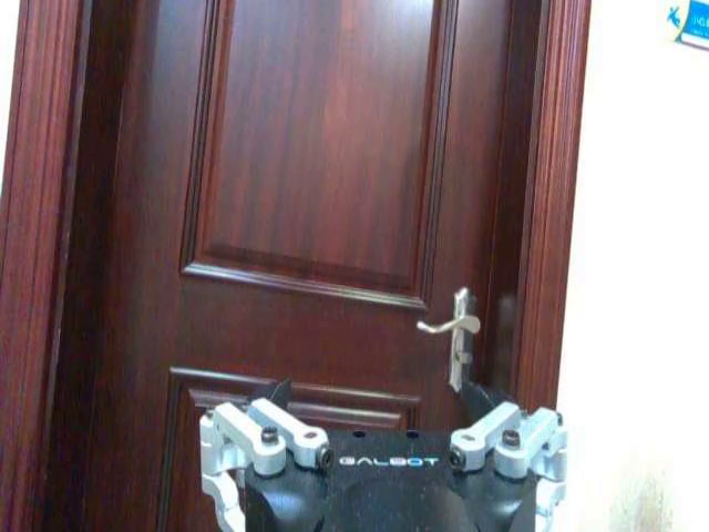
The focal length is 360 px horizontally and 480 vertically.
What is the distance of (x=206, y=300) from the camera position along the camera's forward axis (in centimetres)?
62.1

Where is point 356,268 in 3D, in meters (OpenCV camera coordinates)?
(-0.007, -0.001, 0.658)

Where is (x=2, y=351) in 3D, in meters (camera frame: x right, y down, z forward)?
(-0.480, 0.083, 0.483)

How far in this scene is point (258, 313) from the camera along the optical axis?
2.074 ft

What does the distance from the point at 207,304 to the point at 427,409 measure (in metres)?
0.420

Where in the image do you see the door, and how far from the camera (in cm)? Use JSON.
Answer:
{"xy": [320, 198], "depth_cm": 65.1}

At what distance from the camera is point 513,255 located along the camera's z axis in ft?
2.048

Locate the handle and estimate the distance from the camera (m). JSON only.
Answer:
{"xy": [454, 333], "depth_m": 0.666}

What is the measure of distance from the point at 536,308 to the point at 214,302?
0.541 meters

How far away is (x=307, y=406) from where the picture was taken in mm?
642

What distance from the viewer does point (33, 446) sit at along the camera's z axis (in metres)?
0.492

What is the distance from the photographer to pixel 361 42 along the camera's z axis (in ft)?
2.181

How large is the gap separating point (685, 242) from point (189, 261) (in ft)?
2.878

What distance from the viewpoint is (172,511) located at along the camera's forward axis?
24.20 inches

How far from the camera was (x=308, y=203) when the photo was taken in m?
0.648

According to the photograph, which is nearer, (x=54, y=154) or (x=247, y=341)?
(x=54, y=154)

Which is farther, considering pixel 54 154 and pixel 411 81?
pixel 411 81

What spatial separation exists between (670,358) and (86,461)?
1.013 metres
